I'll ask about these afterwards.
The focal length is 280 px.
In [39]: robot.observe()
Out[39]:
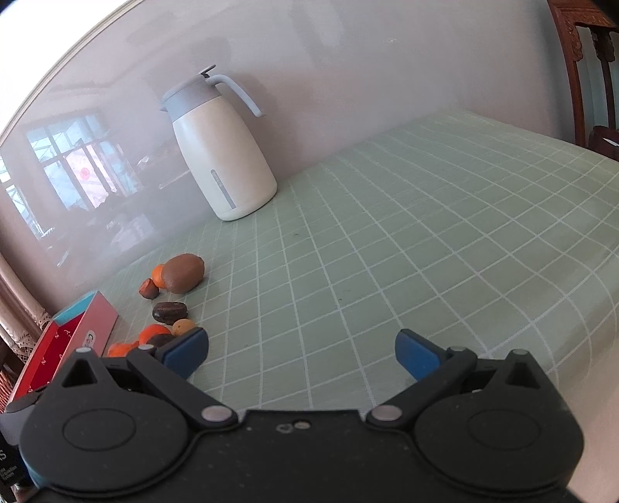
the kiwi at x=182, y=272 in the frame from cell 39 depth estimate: 0.35 m
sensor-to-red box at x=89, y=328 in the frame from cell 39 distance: 0.33 m
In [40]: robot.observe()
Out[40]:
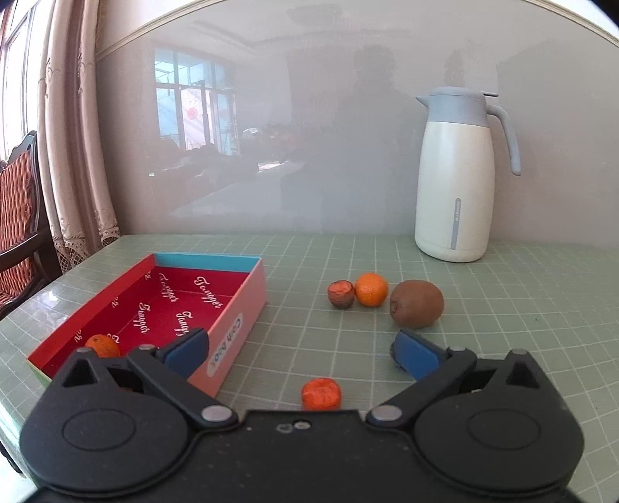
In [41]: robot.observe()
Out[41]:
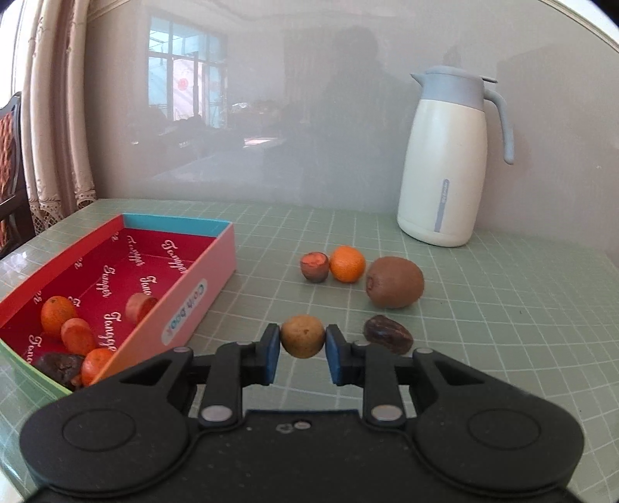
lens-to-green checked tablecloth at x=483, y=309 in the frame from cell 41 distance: 0.27 m
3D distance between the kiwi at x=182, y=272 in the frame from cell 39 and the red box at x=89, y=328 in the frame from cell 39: 0.18 m
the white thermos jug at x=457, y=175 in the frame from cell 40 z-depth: 0.35 m
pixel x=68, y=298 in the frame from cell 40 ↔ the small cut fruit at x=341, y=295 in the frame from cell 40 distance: 0.44 m
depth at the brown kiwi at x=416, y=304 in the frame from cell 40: 0.27 m
